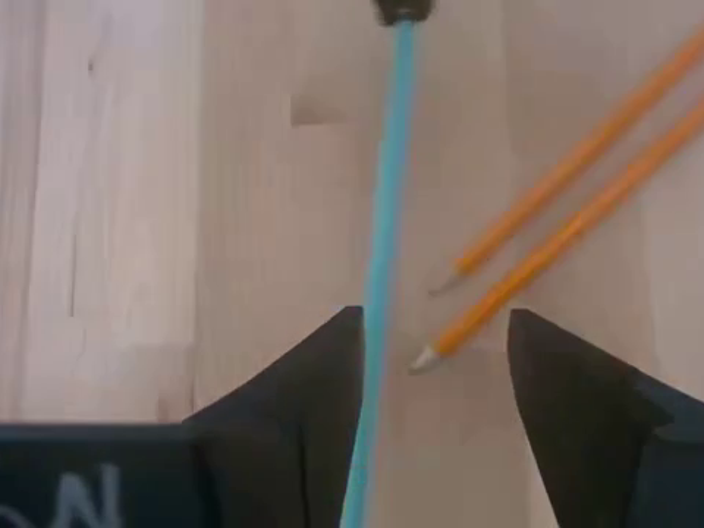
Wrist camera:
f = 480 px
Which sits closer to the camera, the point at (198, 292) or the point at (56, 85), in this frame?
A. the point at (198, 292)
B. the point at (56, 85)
A

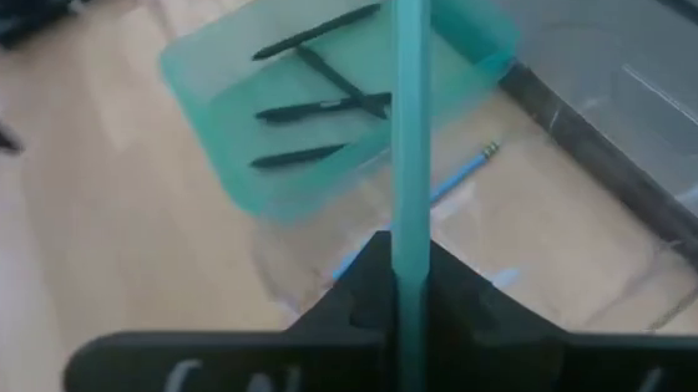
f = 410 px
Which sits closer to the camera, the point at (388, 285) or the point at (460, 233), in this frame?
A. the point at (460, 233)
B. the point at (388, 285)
B

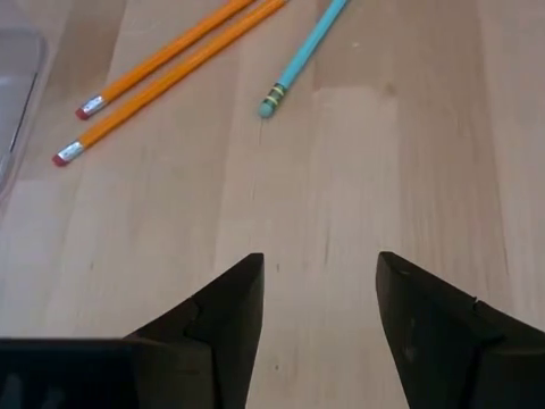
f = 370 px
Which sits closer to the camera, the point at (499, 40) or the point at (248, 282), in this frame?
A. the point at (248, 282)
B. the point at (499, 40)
A

